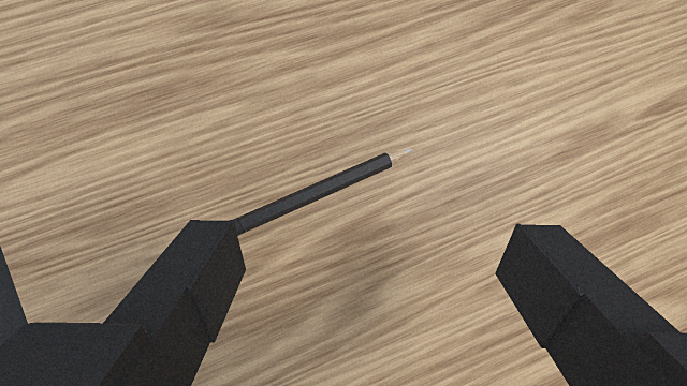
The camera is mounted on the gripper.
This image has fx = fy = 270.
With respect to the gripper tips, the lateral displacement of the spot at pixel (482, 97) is 0.07 meters to the right.
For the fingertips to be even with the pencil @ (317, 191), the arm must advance 0.05 meters.
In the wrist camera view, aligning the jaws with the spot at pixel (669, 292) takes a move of 0.19 meters to the right and 0.07 meters down.
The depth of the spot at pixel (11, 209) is 0.14 meters.
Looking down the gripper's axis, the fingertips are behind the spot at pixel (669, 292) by 0.04 meters.
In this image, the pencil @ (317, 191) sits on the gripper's left.
